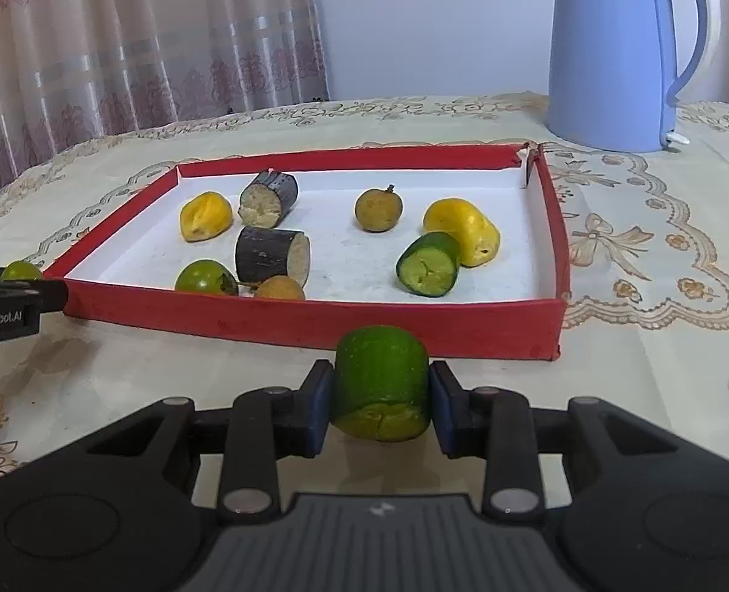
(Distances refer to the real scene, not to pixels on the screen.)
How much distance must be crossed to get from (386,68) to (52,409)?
1.29 m

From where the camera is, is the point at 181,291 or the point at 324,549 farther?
the point at 181,291

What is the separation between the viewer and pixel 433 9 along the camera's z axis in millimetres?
1052

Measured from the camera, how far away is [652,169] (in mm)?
356

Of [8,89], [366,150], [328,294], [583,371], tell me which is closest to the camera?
[583,371]

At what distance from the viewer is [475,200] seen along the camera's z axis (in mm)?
325

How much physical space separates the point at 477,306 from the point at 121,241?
287 millimetres

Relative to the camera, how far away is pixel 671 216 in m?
0.28

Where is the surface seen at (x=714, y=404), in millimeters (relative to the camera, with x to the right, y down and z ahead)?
(152, 52, 154)

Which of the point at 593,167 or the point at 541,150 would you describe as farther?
the point at 593,167

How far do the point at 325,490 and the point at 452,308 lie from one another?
3.45 inches

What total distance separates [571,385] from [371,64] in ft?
4.26

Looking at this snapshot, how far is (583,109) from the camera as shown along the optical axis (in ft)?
1.33

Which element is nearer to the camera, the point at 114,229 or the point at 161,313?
the point at 161,313

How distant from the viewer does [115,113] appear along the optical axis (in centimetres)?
94.2

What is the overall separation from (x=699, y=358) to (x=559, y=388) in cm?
7.9

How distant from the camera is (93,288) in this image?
239 millimetres

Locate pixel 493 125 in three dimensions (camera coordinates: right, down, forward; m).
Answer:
(0.149, -0.195, 0.487)

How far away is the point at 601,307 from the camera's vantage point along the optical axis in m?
0.22

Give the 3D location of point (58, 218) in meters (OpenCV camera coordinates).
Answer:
(-0.355, -0.082, 0.437)

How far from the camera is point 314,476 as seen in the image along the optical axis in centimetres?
16.4

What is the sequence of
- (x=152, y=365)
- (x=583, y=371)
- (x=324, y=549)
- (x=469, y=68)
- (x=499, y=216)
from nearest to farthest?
(x=324, y=549)
(x=583, y=371)
(x=152, y=365)
(x=499, y=216)
(x=469, y=68)

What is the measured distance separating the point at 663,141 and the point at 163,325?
488 mm
